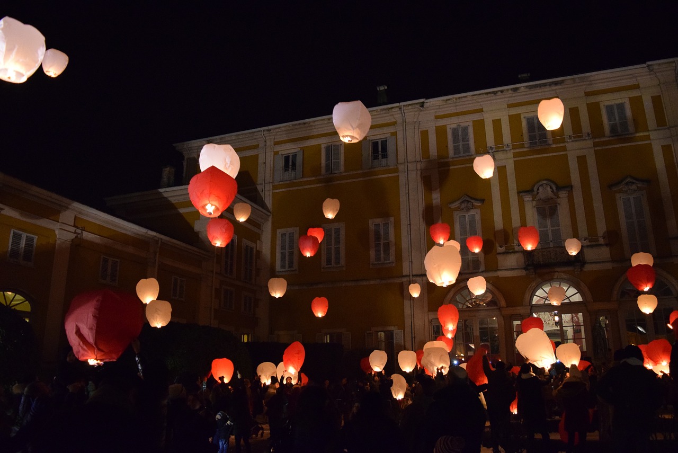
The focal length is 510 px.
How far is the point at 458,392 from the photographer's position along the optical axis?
13.4 feet

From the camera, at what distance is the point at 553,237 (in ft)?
64.2

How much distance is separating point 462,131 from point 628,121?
6302 millimetres

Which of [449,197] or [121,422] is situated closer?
[121,422]

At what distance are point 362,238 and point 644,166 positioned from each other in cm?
1124

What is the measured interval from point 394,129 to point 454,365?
18744 millimetres

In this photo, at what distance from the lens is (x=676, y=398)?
7984mm

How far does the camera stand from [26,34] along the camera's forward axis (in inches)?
265

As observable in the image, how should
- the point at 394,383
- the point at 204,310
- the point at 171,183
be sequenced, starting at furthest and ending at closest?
the point at 171,183 → the point at 204,310 → the point at 394,383

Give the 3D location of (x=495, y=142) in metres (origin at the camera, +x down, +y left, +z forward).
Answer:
(-3.49, -6.49, 21.08)

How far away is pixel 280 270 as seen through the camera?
22.9 m

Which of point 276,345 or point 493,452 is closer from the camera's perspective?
point 493,452

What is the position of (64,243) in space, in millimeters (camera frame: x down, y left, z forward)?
(482, 7566, 14023)

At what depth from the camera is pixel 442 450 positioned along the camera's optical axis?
368 centimetres

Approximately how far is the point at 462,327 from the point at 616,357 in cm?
1482

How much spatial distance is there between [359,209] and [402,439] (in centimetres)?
1896

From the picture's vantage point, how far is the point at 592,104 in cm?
2027

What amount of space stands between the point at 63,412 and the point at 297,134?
2183 centimetres

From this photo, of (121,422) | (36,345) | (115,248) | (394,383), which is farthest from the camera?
(115,248)

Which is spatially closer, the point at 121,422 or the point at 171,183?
the point at 121,422

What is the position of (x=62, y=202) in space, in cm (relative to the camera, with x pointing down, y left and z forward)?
(-65, 760, 1395)

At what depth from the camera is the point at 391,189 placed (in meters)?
22.0

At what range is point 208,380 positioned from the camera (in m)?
9.51
